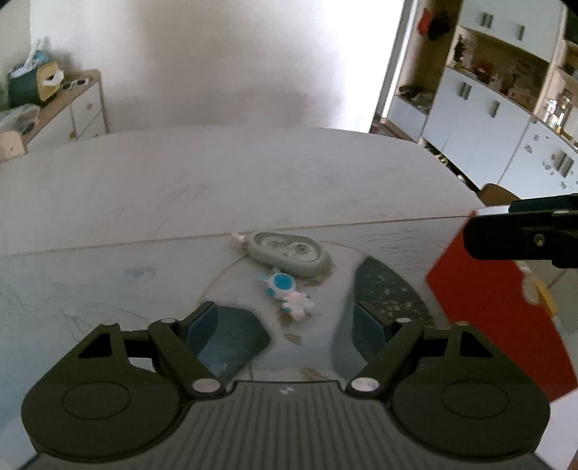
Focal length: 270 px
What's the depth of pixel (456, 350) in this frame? 6.7 centimetres
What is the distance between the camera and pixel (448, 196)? 41.1 centimetres
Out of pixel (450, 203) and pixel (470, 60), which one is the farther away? pixel (470, 60)
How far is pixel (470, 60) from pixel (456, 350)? 274.6 centimetres
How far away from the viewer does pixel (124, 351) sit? 6.8 centimetres
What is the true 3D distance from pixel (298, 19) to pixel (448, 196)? 92.1 centimetres
